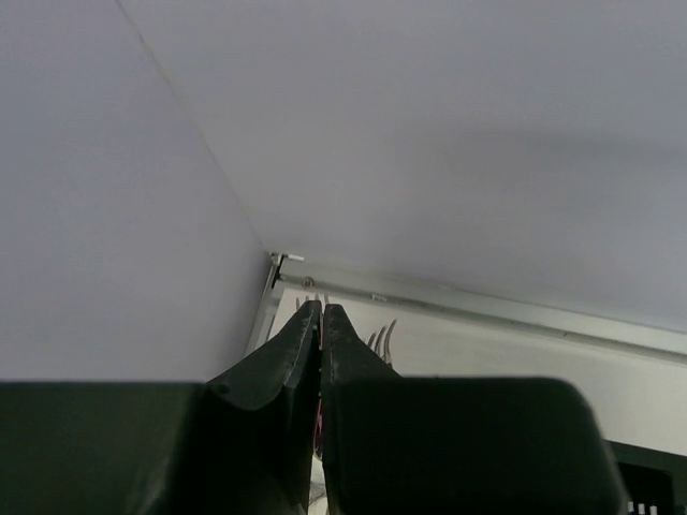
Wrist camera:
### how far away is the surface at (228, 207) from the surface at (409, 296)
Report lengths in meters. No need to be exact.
0.20 meters.

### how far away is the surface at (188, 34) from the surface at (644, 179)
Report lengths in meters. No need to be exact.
0.27 meters.

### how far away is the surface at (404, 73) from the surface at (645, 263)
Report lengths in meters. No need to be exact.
0.24 meters.

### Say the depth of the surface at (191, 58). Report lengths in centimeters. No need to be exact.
24 centimeters.

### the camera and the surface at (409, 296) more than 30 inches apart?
No.

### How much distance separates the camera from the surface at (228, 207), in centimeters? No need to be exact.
37 centimeters.

